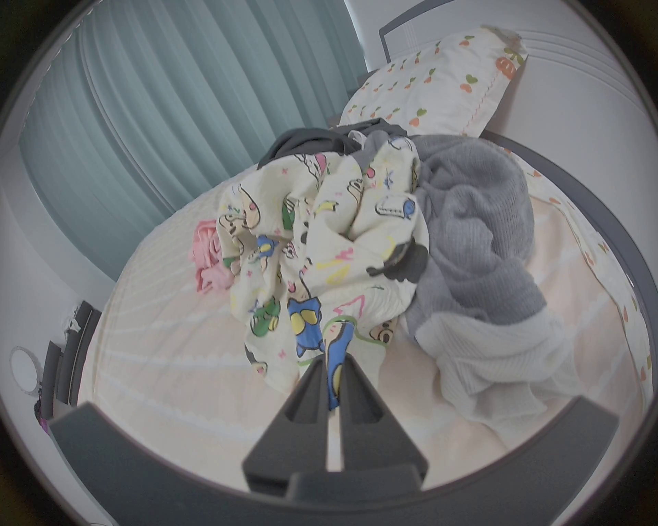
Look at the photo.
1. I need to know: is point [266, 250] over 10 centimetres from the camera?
Yes.
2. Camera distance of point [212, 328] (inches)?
8.7 inches, roughly.
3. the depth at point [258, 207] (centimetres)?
Looks like 18.3 centimetres.
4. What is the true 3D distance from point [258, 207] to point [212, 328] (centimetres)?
Around 18.5 centimetres, point to point.
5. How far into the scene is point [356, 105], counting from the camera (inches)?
About 20.9 inches.
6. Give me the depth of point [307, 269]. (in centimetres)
Maybe 12.1 centimetres.
